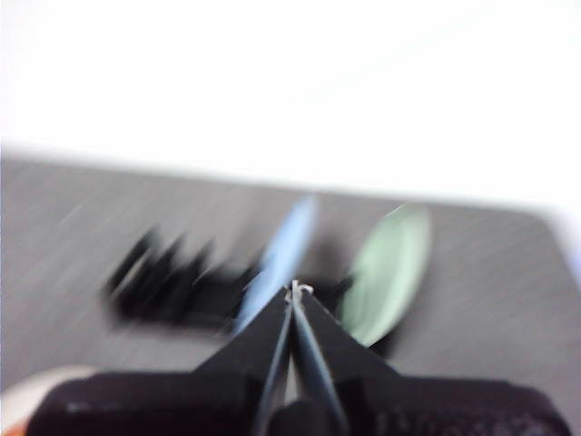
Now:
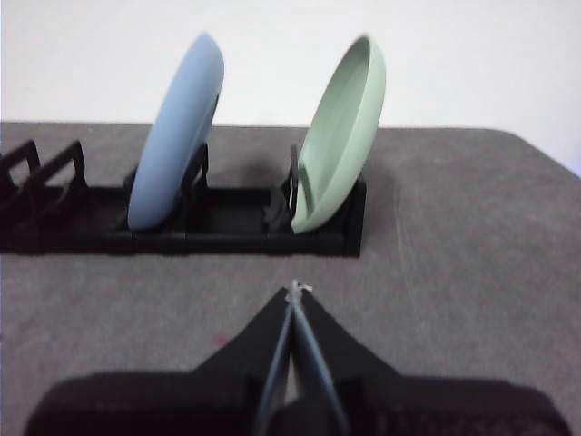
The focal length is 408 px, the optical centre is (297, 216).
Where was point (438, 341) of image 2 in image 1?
out of view
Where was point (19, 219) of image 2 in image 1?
[174, 291]
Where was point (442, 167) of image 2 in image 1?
[484, 264]
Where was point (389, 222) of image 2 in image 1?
[426, 325]
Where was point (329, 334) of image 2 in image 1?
on the gripper
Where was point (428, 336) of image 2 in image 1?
out of view
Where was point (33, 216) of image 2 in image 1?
[187, 302]
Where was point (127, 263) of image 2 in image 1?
hidden
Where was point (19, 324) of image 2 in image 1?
hidden
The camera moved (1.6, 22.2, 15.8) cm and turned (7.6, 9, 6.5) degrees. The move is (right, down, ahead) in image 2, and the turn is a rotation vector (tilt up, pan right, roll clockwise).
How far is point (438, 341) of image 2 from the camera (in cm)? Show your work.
Same point in image 1: out of view, so can't triangulate
Depth by eye ≈ 30.8 cm
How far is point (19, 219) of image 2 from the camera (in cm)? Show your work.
Same point in image 1: (174, 291)
Lens distortion: small
Without the rotation = (174, 291) rotated by (-7.6, -9, -6.5) degrees = (107, 374)
Shift in y = 374 - 219 = 155 px
Pixels from centre = 374 - 216 = 158 px
Depth = (focal length · move down - pixels from centre · move ahead) / shift = (408 · 22.2 - 158 · 15.8) / 155 = (9057.6 - 2496.4) / 155 = 6561.2 / 155 = 42.3 cm
